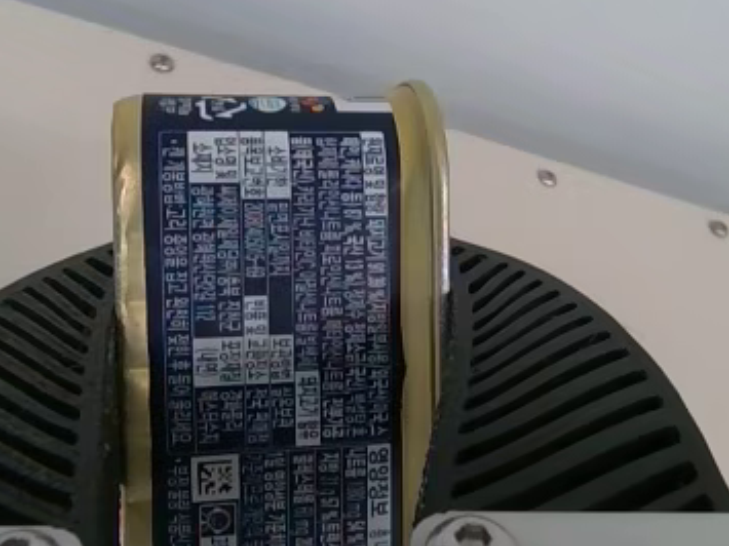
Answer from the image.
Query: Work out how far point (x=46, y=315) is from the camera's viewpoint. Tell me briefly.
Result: Roughly 4.1 inches from the viewpoint.
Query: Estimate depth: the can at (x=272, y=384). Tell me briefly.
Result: Maybe 4.3 inches.
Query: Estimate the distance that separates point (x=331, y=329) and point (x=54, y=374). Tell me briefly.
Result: Around 1.4 inches.
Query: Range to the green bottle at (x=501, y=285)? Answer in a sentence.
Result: The camera can't see the green bottle from here.
